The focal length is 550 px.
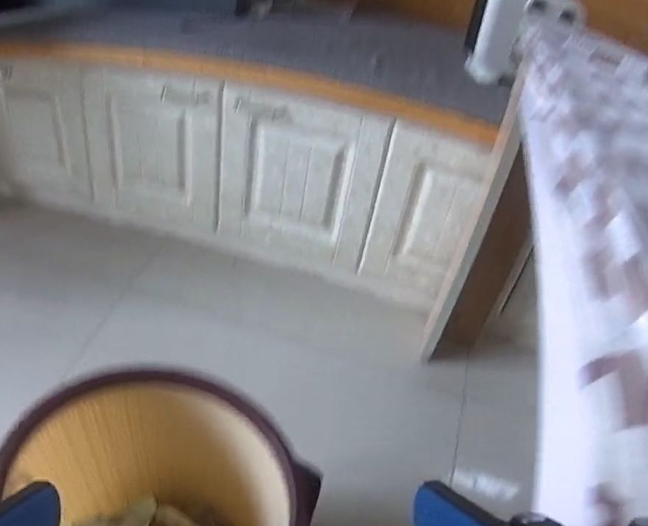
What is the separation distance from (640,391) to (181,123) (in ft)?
3.723

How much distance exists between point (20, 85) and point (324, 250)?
877 millimetres

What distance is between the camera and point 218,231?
134.6cm

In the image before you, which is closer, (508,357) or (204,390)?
(204,390)

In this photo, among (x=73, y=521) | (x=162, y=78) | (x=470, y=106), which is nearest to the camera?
(x=73, y=521)

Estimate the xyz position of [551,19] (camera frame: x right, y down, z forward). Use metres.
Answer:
(0.492, -0.528, 1.011)

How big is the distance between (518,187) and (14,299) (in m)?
1.125

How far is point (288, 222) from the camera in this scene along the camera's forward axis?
4.183 feet

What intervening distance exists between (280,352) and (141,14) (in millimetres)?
878

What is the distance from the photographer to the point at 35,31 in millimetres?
1108

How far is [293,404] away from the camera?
3.491 ft

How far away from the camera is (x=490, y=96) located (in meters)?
1.058

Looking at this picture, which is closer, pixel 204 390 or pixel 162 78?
pixel 204 390

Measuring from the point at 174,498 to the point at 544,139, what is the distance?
1.738ft

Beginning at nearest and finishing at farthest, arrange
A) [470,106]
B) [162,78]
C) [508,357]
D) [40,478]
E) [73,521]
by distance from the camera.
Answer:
1. [40,478]
2. [73,521]
3. [470,106]
4. [162,78]
5. [508,357]

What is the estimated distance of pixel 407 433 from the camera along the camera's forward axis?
105.8 centimetres

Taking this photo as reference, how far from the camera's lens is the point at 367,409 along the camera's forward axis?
1086mm

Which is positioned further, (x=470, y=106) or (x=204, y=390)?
(x=470, y=106)

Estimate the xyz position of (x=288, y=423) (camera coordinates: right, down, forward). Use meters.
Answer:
(-0.066, 0.311, 1.029)

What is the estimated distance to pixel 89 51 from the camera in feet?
3.497

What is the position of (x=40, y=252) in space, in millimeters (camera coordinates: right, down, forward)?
(-732, -47, 1290)

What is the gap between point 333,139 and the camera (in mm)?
1113

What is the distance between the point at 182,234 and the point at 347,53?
62.9cm
